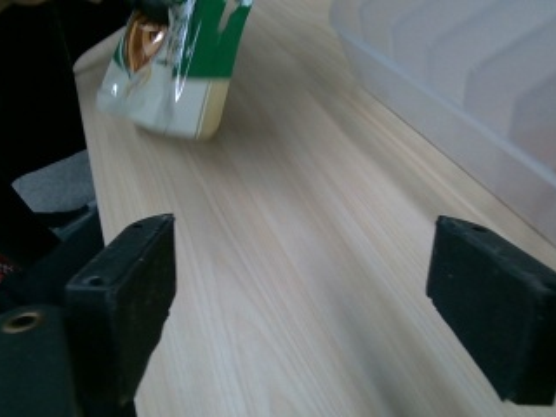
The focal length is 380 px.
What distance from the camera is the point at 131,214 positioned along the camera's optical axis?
0.867 feet

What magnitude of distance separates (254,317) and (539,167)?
137 millimetres

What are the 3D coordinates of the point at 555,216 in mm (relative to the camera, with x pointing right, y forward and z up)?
(103, 143, -3)

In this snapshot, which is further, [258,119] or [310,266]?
[258,119]

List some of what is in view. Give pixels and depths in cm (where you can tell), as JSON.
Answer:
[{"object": "clear ribbed container", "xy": [489, 112]}, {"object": "pouch", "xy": [174, 59], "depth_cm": 22.6}]

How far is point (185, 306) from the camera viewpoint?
20.9cm

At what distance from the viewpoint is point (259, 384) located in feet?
0.571

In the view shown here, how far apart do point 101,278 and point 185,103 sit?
17.5cm

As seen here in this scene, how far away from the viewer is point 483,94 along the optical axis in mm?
171

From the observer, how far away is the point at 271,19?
0.332 metres

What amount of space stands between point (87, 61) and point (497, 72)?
41.8 cm

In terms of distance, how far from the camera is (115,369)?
0.065 meters

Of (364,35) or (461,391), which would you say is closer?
(461,391)

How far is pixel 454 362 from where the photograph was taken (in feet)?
0.504

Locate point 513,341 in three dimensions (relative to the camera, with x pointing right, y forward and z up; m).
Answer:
(0.043, 0.070, -0.024)

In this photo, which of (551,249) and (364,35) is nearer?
(551,249)

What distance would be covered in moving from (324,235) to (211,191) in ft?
0.283

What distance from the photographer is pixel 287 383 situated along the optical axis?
0.559 ft
